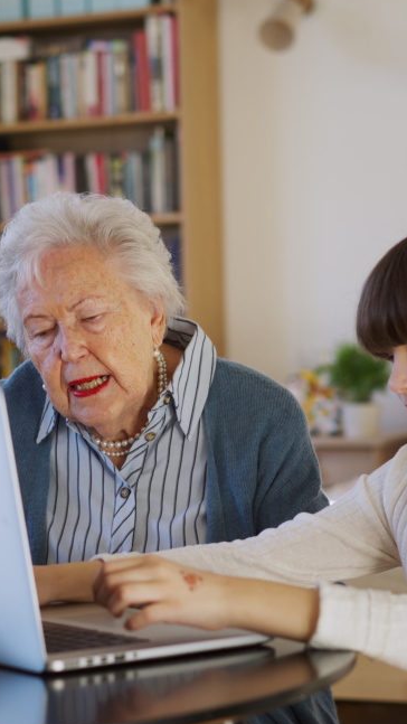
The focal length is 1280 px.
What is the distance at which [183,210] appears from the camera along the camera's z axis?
4.44 metres

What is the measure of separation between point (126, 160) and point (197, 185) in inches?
10.5

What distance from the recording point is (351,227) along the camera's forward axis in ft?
14.9

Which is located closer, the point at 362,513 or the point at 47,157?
the point at 362,513

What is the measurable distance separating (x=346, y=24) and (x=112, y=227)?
3008 mm

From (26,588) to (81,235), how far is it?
0.80 m

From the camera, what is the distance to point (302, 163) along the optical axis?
4616mm

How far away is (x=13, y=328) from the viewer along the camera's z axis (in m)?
1.83

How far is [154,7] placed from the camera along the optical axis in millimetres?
4396

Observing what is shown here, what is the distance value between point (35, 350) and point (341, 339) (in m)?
2.97

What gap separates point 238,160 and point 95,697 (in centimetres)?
384

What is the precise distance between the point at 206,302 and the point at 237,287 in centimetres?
18

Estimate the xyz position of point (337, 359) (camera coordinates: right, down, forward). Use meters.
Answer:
(0.44, -0.01, 4.21)

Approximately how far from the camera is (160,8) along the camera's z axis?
14.4 feet

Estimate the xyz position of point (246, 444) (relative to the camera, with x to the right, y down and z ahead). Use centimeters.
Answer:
(6, 11, 169)

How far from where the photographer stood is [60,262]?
1.71 m

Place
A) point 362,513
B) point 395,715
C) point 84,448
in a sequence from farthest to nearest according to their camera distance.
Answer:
point 395,715
point 84,448
point 362,513

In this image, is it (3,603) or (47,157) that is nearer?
(3,603)

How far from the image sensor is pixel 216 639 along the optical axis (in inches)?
45.0

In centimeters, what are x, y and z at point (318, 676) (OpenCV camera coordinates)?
(9, 25, 102)

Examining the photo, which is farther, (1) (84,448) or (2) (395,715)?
(2) (395,715)

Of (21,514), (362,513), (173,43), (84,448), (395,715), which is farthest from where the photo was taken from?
(173,43)

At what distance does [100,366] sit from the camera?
1.70m
